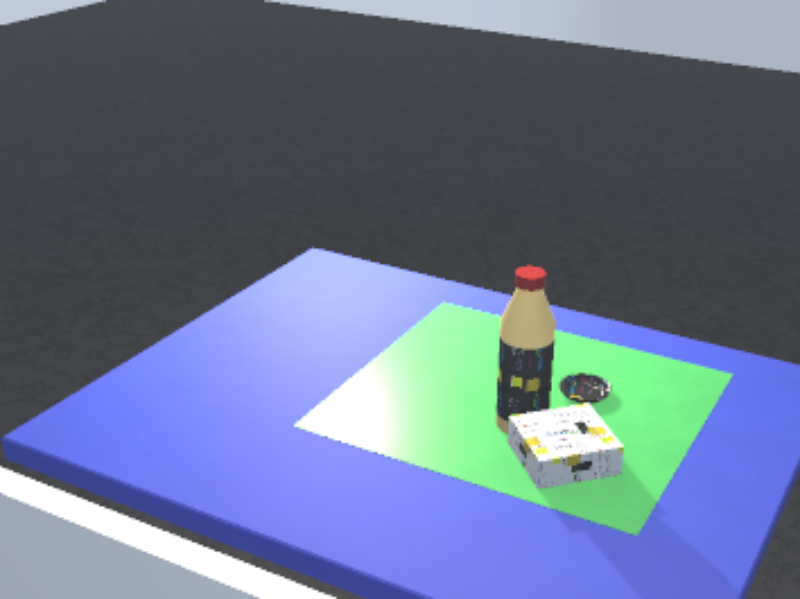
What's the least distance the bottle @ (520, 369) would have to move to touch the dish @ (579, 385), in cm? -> 3.7 centimetres
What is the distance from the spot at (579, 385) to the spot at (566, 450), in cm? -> 18.2 centimetres
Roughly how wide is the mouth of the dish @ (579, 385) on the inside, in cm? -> 4.9 centimetres
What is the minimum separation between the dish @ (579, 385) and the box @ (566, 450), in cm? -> 4.4 centimetres
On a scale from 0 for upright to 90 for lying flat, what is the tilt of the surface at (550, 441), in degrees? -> 90 degrees
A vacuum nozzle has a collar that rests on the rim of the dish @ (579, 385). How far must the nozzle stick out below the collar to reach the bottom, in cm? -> 0.8 centimetres
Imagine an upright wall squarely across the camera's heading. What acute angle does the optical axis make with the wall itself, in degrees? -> 64 degrees
